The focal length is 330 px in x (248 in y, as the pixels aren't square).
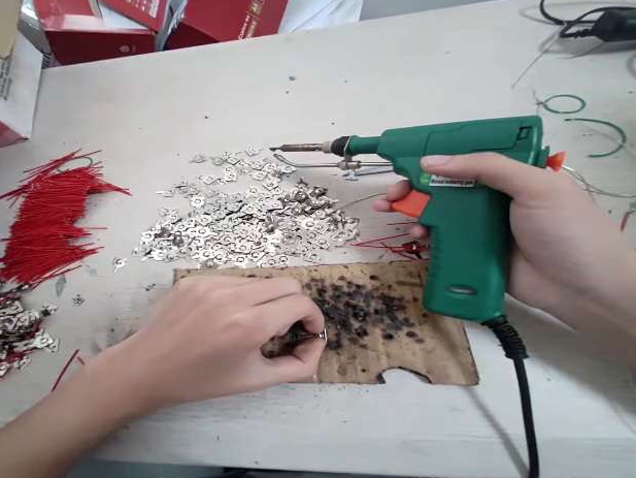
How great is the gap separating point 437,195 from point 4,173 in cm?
43.5

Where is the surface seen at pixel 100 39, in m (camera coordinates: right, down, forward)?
(-0.466, -0.573, 0.637)

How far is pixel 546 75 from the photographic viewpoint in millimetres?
376

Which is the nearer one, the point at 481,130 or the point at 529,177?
the point at 529,177

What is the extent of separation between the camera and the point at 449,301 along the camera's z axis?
0.706 ft

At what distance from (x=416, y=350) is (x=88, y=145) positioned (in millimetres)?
410

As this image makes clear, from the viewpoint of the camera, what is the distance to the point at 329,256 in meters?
0.27

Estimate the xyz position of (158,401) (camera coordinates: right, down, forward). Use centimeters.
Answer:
(-8.7, 11.8, 16.4)

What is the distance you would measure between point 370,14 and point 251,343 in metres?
1.16

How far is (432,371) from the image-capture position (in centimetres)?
22.8

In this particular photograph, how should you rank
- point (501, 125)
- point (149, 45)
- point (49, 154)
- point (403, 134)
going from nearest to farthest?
point (501, 125), point (403, 134), point (49, 154), point (149, 45)

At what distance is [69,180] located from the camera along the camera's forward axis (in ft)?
0.94

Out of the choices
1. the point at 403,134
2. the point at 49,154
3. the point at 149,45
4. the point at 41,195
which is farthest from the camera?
the point at 149,45

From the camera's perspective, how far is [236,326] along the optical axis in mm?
161

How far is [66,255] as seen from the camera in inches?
10.13

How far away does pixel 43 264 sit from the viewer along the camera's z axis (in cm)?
25.2

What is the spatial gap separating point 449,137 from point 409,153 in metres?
0.02

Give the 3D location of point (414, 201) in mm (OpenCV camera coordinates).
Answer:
(60, -32, 237)

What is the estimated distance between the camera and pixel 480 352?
237 millimetres

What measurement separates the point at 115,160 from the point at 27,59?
0.26m

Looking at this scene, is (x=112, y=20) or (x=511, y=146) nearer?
(x=511, y=146)

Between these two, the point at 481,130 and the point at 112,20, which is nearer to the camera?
the point at 481,130

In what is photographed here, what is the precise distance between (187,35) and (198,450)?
0.94 meters
